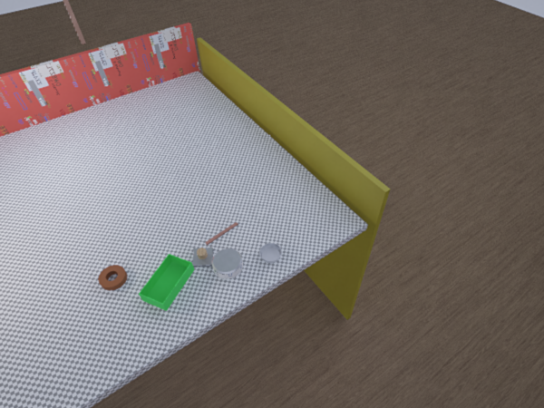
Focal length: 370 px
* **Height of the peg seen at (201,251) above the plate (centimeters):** 2
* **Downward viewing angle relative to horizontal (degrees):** 48
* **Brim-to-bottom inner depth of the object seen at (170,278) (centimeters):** 4
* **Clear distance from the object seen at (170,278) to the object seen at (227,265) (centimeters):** 5
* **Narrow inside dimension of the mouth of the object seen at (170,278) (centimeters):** 7
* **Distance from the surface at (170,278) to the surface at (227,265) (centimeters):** 16
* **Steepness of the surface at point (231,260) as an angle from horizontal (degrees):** 0
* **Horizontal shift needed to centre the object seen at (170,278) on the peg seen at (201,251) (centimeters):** 12
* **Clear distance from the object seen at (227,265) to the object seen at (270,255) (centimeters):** 5
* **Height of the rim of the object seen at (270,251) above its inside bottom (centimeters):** 2
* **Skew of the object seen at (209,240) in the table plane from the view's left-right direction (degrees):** 41
